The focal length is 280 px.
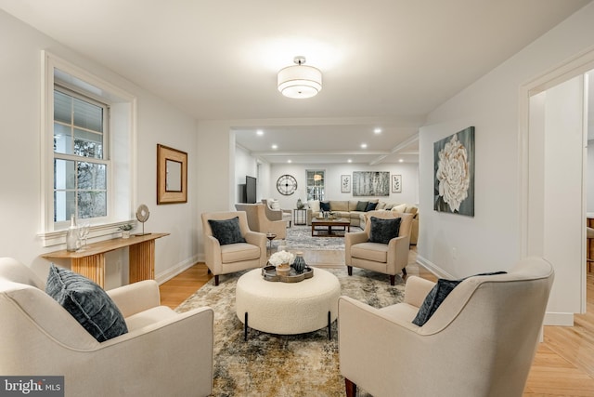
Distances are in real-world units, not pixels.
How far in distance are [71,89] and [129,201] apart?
3.96ft

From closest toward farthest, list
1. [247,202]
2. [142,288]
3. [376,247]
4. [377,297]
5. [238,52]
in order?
[142,288], [238,52], [377,297], [376,247], [247,202]

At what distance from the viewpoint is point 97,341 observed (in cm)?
112

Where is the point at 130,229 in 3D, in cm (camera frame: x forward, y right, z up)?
(302, -180, -33)

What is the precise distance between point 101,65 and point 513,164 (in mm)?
3994

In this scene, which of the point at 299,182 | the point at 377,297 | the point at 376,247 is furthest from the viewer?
the point at 299,182

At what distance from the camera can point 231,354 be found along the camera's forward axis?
2016 millimetres

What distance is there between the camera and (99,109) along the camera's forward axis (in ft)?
10.0

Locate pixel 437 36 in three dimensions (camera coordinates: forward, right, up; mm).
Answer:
(2189, 1099, 1262)

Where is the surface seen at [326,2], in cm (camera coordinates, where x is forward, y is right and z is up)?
(179, 19, 125)

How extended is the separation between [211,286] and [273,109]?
261 cm

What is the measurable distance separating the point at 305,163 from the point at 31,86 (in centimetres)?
890

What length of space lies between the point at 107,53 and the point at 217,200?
2.66 metres

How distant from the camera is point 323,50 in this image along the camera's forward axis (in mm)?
2410

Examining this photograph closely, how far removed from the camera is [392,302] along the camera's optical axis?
3014 mm

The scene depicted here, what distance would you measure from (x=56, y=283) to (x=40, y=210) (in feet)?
4.34

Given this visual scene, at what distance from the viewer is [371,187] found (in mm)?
10750

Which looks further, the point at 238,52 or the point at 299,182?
the point at 299,182

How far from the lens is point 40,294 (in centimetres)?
97

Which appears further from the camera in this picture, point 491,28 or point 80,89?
point 80,89

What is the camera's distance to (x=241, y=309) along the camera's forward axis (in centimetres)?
224

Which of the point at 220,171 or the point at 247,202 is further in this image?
the point at 247,202

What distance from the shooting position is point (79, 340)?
1.05 m
